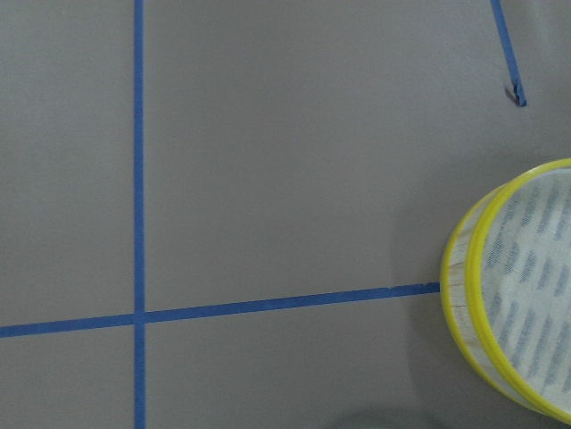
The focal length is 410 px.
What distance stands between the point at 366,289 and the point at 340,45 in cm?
26.0

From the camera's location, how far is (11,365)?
37.3 centimetres

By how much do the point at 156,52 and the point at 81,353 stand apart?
0.312 meters

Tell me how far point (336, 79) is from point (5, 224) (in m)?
0.361

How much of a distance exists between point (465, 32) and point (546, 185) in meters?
0.191

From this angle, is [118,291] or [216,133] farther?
[216,133]

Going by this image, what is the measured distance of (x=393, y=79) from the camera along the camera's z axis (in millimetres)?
439

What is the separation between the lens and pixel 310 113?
1.409ft

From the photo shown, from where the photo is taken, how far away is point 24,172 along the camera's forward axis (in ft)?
1.358

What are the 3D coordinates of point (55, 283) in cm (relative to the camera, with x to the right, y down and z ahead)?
(-21.6, 6.3, 39.0)

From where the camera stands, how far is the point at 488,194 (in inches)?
16.09

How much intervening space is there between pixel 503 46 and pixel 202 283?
1.328 ft

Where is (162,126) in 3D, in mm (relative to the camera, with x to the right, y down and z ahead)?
(-126, -93, 426)

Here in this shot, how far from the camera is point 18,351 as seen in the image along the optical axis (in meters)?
0.376

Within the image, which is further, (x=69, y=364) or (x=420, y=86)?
(x=420, y=86)

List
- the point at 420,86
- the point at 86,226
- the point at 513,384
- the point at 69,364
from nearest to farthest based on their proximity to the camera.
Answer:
the point at 513,384, the point at 69,364, the point at 86,226, the point at 420,86

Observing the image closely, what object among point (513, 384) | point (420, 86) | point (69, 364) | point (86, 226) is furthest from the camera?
point (420, 86)

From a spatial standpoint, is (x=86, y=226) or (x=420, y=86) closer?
(x=86, y=226)

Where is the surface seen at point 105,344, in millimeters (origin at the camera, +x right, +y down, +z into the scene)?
(-164, 116, 377)

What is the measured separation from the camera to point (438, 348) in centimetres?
37.7

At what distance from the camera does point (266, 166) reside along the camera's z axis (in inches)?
16.39

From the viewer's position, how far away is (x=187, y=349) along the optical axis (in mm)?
377

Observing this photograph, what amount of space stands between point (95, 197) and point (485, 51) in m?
0.435
